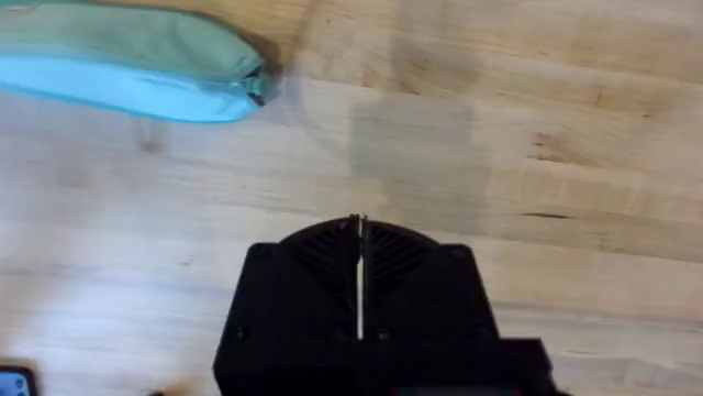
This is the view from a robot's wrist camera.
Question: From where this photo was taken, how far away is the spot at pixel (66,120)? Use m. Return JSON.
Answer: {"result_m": 0.371}

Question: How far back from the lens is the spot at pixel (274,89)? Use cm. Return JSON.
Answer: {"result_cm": 36.7}

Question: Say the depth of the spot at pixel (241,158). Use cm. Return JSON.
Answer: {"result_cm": 39.0}

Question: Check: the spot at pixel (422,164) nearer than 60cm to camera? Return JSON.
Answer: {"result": true}

